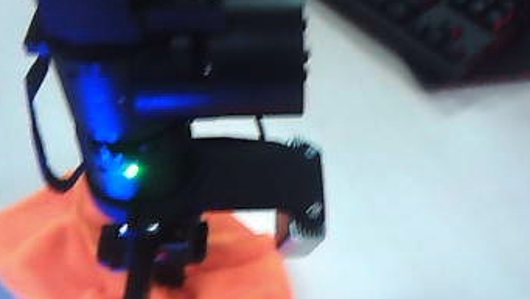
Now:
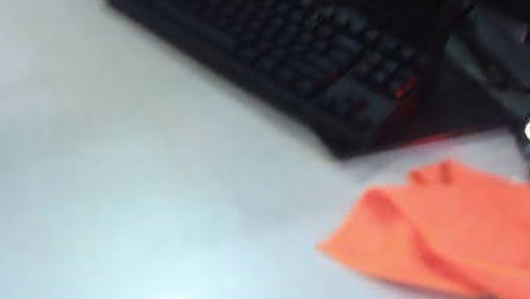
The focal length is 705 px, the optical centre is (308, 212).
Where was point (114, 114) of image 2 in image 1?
hidden
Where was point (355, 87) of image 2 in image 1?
[450, 15]
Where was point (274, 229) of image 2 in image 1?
[354, 157]
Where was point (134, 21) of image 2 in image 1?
out of view
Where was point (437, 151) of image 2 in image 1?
out of view
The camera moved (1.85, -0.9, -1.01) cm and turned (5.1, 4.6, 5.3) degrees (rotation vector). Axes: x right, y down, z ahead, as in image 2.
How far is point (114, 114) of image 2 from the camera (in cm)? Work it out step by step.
Match in image 1: hidden, so can't triangulate
Estimated depth ≈ 66.7 cm
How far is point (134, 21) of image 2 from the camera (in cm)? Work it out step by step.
Match in image 1: out of view, so can't triangulate
Estimated depth ≈ 77.8 cm
